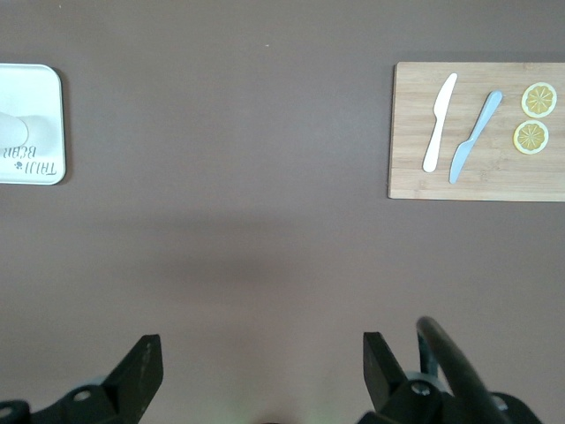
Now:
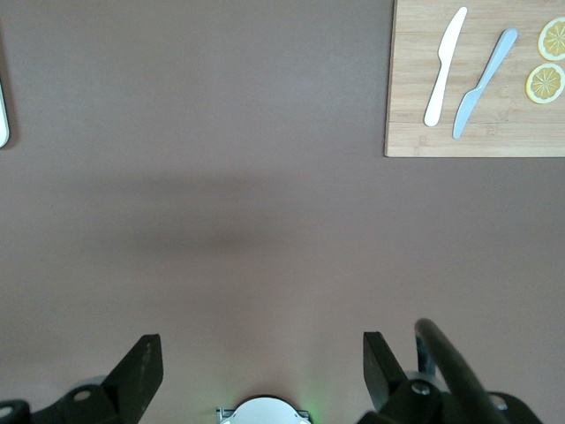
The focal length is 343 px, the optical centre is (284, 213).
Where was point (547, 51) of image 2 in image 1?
[530, 110]
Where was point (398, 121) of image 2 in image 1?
[400, 167]
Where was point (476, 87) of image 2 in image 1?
[468, 139]
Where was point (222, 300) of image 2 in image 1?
[237, 326]
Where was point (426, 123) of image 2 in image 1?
[425, 169]
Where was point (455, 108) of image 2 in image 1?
[450, 156]
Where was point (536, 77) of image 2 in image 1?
[522, 131]
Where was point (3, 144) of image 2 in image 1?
[59, 180]
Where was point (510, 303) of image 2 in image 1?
[513, 340]
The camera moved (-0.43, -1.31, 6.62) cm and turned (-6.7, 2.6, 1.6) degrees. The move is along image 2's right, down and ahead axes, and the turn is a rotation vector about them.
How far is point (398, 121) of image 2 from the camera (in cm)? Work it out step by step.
Match in image 1: (400, 167)
Lens distortion: small
Corrected for the turn = (400, 167) rotated by (6.7, -2.6, -1.6) degrees = (383, 123)
Shift in x = 383 - 398 = -15 px
Pixels from centre = 383 - 284 = 99 px
Depth = (focal length * move right - pixels from centre * move ahead) / shift = (343 * (-0.43) - 99 * 6.62) / (-15) = (-147.49 - 655.38) / (-15) = -802.87 / (-15) = 53.5 cm
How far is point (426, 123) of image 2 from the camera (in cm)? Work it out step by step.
Match in image 1: (425, 169)
Lens distortion: small
Corrected for the turn = (425, 169) rotated by (6.7, -2.6, -1.6) degrees = (408, 125)
Shift in x = 408 - 426 = -18 px
Pixels from centre = 408 - 284 = 124 px
Depth = (focal length * move right - pixels from centre * move ahead) / shift = (343 * (-0.43) - 124 * 6.62) / (-18) = (-147.49 - 820.88) / (-18) = -968.37 / (-18) = 53.8 cm
